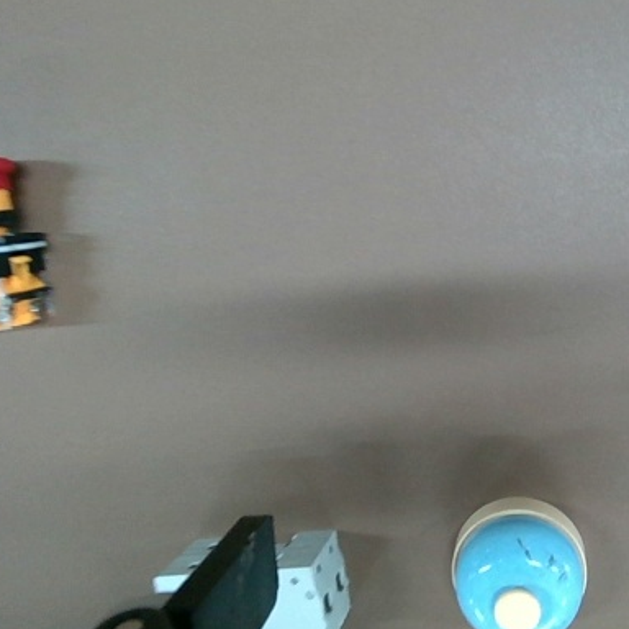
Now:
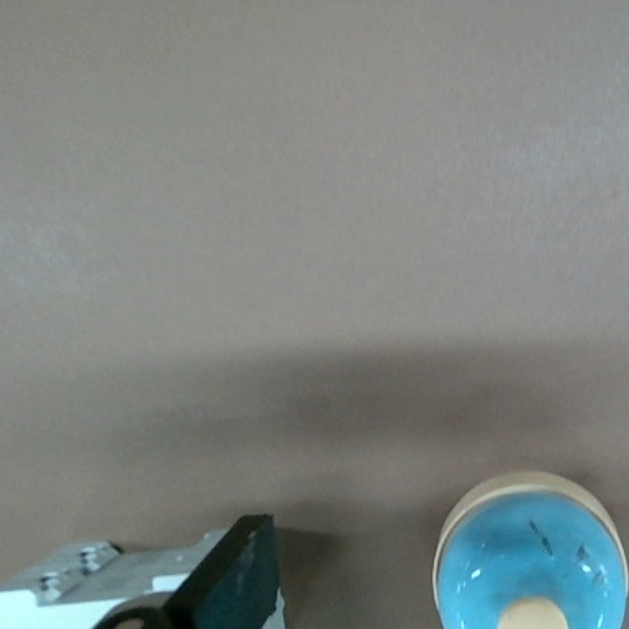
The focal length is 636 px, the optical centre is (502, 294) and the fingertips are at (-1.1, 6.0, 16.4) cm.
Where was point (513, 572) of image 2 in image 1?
[506, 571]
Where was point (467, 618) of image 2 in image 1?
[474, 598]
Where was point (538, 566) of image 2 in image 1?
[522, 568]
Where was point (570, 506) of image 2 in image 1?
[546, 526]
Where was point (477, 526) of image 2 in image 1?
[482, 538]
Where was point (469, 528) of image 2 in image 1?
[477, 538]
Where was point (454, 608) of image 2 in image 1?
[466, 591]
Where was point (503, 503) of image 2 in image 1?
[501, 522]
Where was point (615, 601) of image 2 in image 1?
[575, 591]
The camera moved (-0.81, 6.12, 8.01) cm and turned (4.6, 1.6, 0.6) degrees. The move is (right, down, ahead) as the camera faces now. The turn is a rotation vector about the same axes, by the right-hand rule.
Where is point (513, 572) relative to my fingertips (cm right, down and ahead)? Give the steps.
In image 1: (506, 571)
Lens distortion: small
Corrected for the turn = (506, 571) rotated by (-4.6, -1.6, -0.6) degrees = (491, 634)
Shift in y = 634 - 572 = 62 px
Pixels from centre = 634 - 294 = 340 px
Depth = (focal length × move down - pixels from centre × move ahead) / shift = (636 × 6.12 - 340 × 8.01) / 62 = (3892.32 - 2723.4) / 62 = 1168.92 / 62 = 18.9 cm
Right of the camera = (x - centre x) × depth / focal length = (513 - 502) × 18.9 / 636 = 0.3 cm
Down from the camera = (y - centre y) × depth / focal length = (572 - 294) × 18.9 / 636 = 8.3 cm
From the fingertips = (right, down, depth) - fingertips = (0.3, 8.3, 18.9) - (-1.1, 6.0, 16.4) = (1.4, 2.3, 2.5) cm
Would the fingertips close on that exact spot? no
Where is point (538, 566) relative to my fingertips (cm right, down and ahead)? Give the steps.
In image 1: (522, 568)
Lens distortion: small
Corrected for the turn = (522, 568) rotated by (-4.6, -1.6, -0.6) degrees = (508, 631)
Shift in y = 631 - 566 = 65 px
Pixels from centre = 631 - 294 = 337 px
Depth = (focal length × move down - pixels from centre × move ahead) / shift = (636 × 6.12 - 337 × 8.01) / 65 = (3892.32 - 2699.37) / 65 = 1192.95 / 65 = 18.4 cm
Right of the camera = (x - centre x) × depth / focal length = (538 - 502) × 18.4 / 636 = 1.0 cm
Down from the camera = (y - centre y) × depth / focal length = (566 - 294) × 18.4 / 636 = 7.9 cm
From the fingertips = (right, down, depth) - fingertips = (1.0, 7.9, 18.4) - (-1.1, 6.0, 16.4) = (2.1, 1.9, 2.0) cm
Would the fingertips close on that exact spot? no
